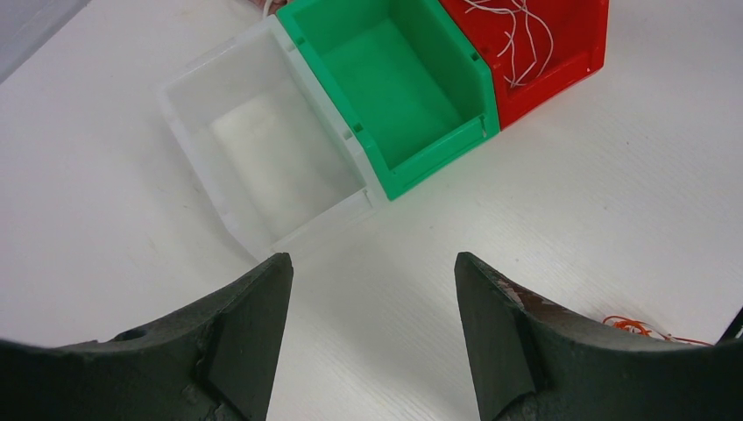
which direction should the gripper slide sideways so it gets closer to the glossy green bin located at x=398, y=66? right
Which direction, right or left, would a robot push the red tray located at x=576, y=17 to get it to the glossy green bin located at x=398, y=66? left
